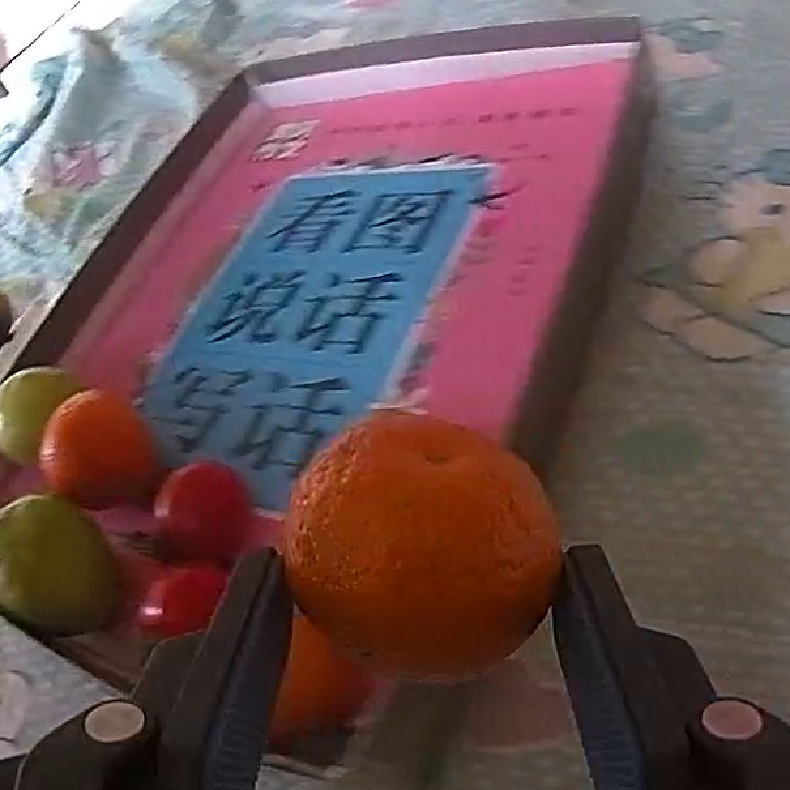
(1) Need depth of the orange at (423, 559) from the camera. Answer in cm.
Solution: 10.4 cm or so.
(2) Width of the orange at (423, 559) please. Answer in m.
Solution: 0.039 m or so.
